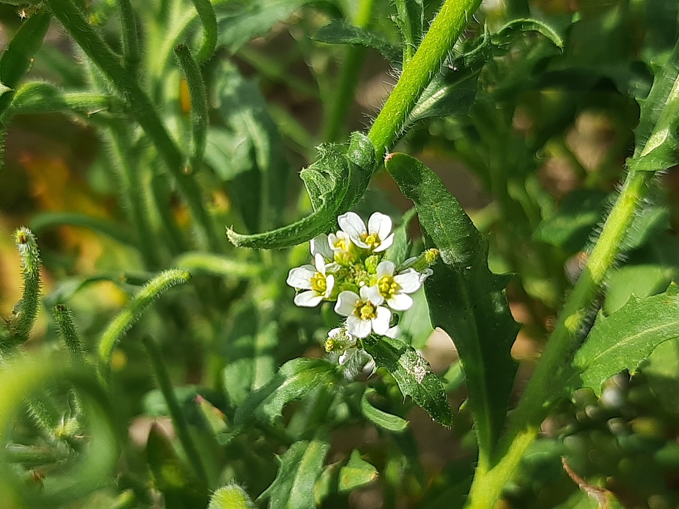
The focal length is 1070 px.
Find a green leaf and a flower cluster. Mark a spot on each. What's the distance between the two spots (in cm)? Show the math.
Green leaf: pixel (465, 296), depth ~ 11.7 cm
Flower cluster: pixel (358, 280), depth ~ 11.0 cm
Offset across the image ~ 1.2 cm
Depth offset = 11.7 - 11.0 = 0.7 cm
Straight-line distance = sqrt(offset across the image**2 + depth offset**2) = sqrt(1.2**2 + 0.7**2) = 1.4 cm
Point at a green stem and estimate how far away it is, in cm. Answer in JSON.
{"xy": [174, 407], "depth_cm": 12.5}
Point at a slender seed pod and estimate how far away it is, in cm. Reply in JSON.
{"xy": [29, 285], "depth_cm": 11.0}
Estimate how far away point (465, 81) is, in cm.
11.5
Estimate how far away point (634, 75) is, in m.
0.138
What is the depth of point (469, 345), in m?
0.119
